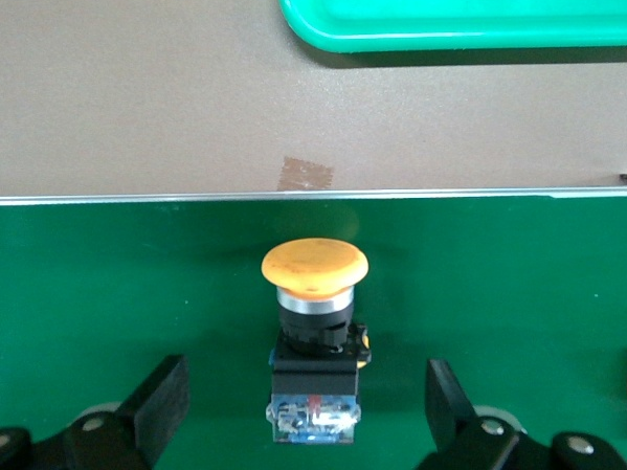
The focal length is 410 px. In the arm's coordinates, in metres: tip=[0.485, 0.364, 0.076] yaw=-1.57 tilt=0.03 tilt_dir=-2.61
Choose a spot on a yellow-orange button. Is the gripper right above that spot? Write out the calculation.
Yellow-orange button: pixel (315, 334)
Going straight down, the gripper lands at: (310, 368)
Offset right in the picture ≈ 0.003 m
Offset up in the picture ≈ 0.021 m
Picture right, in the arm's axes = (cos(yaw), sin(yaw)) = (cos(-1.57), sin(-1.57)) = (0.001, -1.000)
Picture up, in the arm's axes = (-sin(yaw), cos(yaw)) = (1.000, 0.001)
Move = offset right × picture right + offset up × picture up = 0.003 × (0.001, -1.000) + 0.021 × (1.000, 0.001) = (0.021, -0.003) m
Goal = tip + move = (0.485, 0.364) + (0.021, -0.003) = (0.506, 0.361) m
Distance to move = √(0.021² + (-0.003)²) = 0.021 m
Lined up (within 0.02 m)? 0.021 ≥ 0.02, so no
